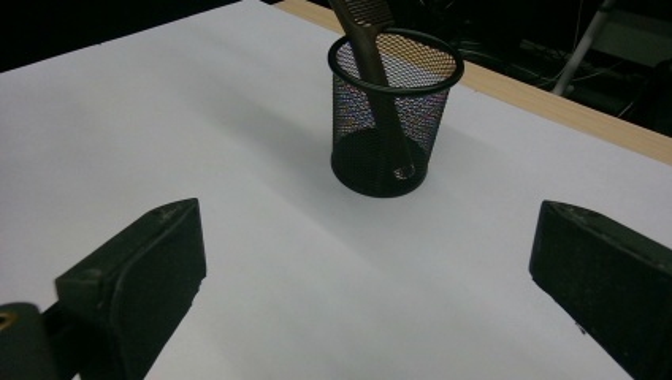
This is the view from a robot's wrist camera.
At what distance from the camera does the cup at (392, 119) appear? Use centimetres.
about 22.2cm

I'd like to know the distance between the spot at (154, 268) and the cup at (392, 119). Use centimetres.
about 18.2cm

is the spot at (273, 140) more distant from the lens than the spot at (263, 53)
no

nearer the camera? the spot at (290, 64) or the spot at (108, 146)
the spot at (108, 146)

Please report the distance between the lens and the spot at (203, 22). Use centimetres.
about 49.3cm

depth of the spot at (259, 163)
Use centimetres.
about 29.9cm

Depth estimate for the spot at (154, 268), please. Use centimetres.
about 6.6cm

